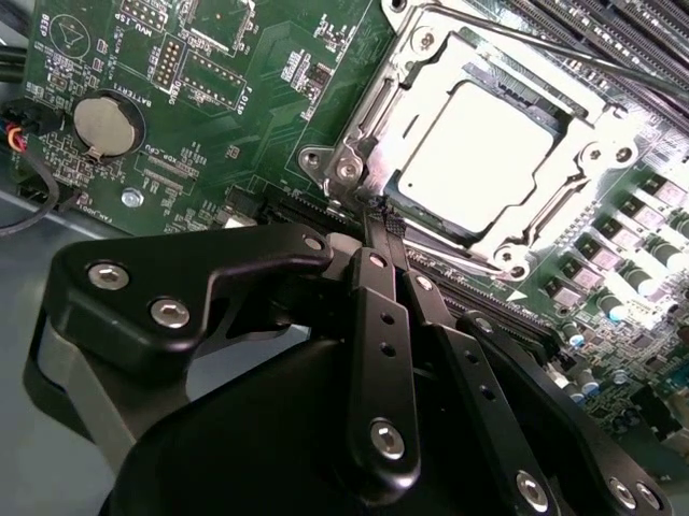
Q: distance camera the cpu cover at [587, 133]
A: 139 millimeters
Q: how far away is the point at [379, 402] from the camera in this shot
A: 69 millimeters
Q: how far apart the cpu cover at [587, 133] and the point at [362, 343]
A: 111 millimeters
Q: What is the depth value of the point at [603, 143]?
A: 142 millimeters
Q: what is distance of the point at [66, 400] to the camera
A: 75 millimeters
